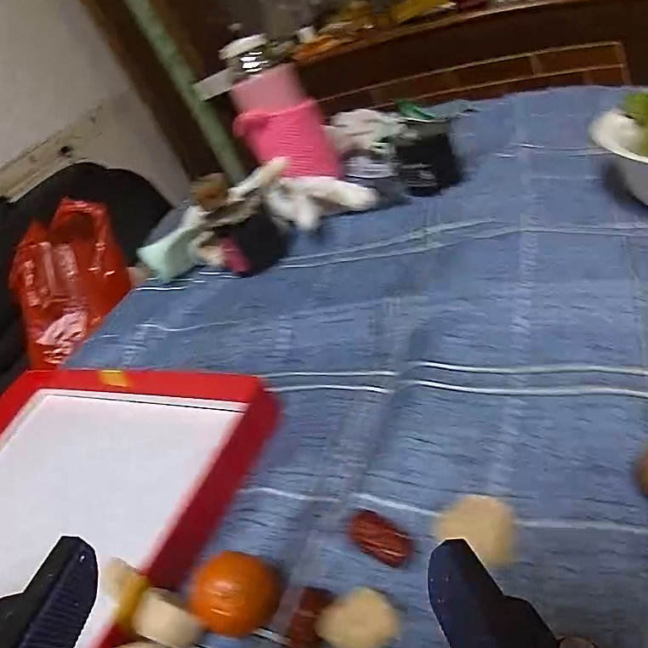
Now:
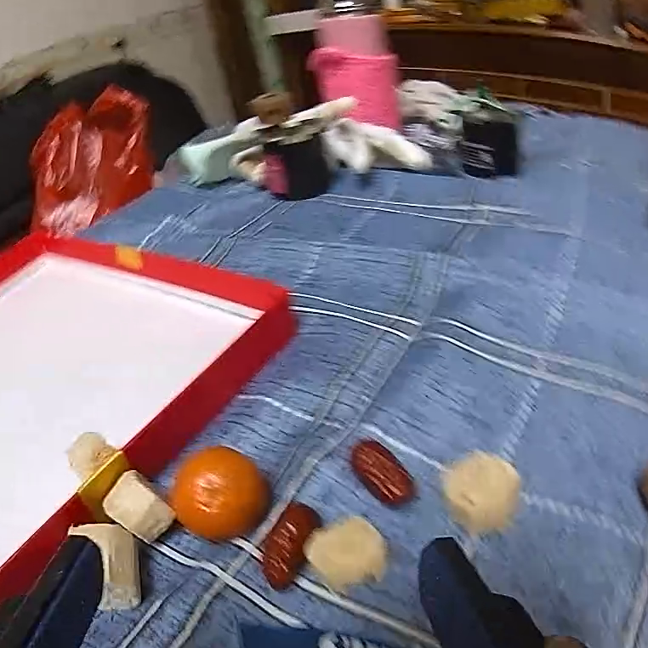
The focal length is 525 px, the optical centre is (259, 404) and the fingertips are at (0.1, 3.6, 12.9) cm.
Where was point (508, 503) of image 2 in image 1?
[507, 538]
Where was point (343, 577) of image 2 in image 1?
[363, 645]
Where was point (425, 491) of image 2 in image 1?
[425, 544]
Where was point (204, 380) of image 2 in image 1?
[204, 483]
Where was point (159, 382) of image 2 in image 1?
[164, 494]
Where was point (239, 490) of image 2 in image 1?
[252, 586]
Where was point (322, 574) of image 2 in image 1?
[342, 646]
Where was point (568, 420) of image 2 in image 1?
[554, 430]
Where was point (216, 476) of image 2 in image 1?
[226, 581]
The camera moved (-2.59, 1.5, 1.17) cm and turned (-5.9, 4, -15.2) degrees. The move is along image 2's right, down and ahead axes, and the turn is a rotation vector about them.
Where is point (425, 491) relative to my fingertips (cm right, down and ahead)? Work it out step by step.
Same point in image 1: (425, 544)
Lens distortion: large, but it mostly cancels out here
Corrected for the turn = (425, 544) rotated by (5.9, -4, 15.2) degrees = (349, 518)
Disparity in x = 349 - 425 = -76 px
Pixels from centre = 349 - 259 = 90 px
Depth = (focal length · move right - pixels from centre · move ahead) / disparity = (525 · (-2.59) - 90 · 1.17) / (-76) = (-1359.75 - 105.3) / (-76) = -1465.05 / (-76) = 19.3 cm
Right of the camera ≈ 6.4 cm
Down from the camera ≈ 3.3 cm
From the fingertips = (right, down, depth) - fingertips = (6.4, 3.3, 19.3) - (0.1, 3.6, 12.9) = (6.3, -0.3, 6.4) cm
If I closed now, would that point be between the fingertips? no
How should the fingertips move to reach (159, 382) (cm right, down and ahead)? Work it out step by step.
Same point in image 1: (164, 494)
Lens distortion: small
Corrected for the turn = (164, 494) rotated by (5.9, -4, 15.2) degrees = (114, 408)
Disparity in x = 114 - 159 = -45 px
Pixels from centre = 114 - 259 = -145 px
Depth = (focal length · move right - pixels from centre · move ahead) / disparity = (525 · (-2.59) - (-145) · 1.17) / (-45) = (-1359.75 - (-169.65)) / (-45) = -1190.1 / (-45) = 26.4 cm
Right of the camera = (x - centre x) · depth / focal length = (159 - 259) · 26.4 / 525 = -5.0 cm
Down from the camera = (y - centre y) · depth / focal length = (382 - 404) · 26.4 / 525 = -1.1 cm
From the fingertips = (right, down, depth) - fingertips = (-5.0, -1.1, 26.4) - (0.1, 3.6, 12.9) = (-5.1, -4.7, 13.5) cm
If I closed now, would that point be between the fingertips? no
